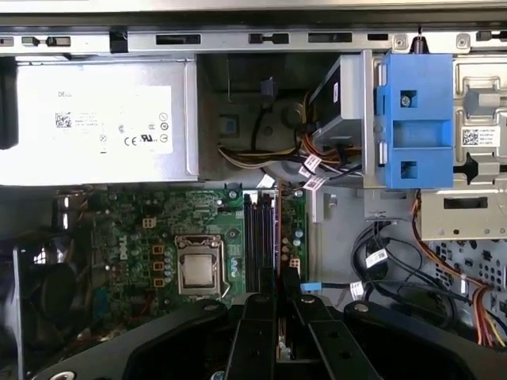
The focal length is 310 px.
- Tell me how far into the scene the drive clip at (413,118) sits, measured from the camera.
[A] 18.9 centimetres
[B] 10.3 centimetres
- A
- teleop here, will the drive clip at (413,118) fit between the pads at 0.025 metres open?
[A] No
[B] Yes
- A
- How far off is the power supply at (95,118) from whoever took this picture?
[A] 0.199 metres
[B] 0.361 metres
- A
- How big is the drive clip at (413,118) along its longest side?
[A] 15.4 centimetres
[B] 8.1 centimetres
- B
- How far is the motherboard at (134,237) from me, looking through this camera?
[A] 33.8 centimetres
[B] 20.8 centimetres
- A
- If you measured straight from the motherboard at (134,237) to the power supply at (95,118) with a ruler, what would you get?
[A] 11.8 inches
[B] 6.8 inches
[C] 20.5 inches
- B
